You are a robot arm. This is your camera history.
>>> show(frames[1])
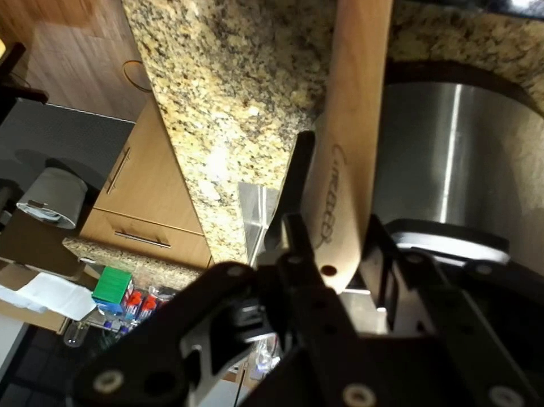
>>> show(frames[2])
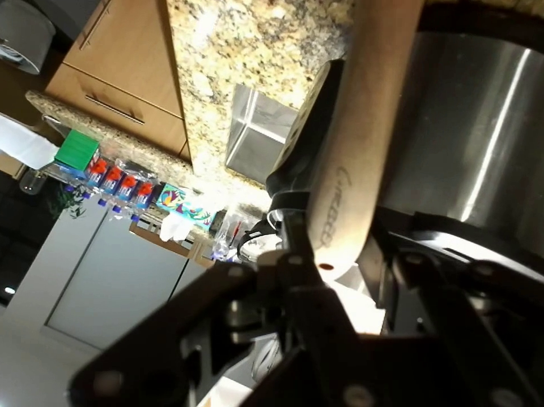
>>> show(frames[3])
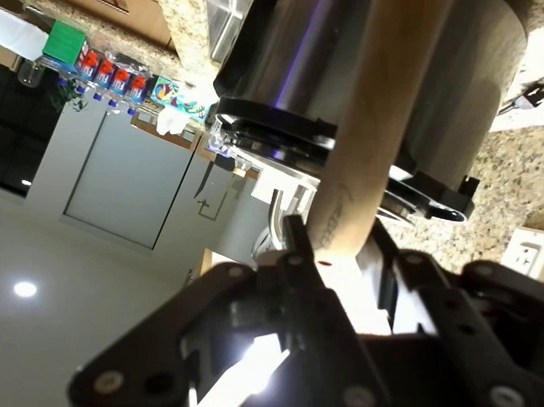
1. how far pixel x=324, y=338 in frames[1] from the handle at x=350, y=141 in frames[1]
86 mm.
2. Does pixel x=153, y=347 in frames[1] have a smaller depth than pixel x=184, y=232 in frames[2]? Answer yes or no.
Yes.
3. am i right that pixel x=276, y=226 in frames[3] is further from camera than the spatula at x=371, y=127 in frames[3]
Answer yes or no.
Yes.
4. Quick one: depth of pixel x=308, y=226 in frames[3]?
159 mm.
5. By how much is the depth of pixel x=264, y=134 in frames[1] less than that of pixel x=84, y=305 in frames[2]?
4315 mm.
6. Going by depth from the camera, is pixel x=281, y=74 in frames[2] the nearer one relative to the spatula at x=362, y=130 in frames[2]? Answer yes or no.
No.
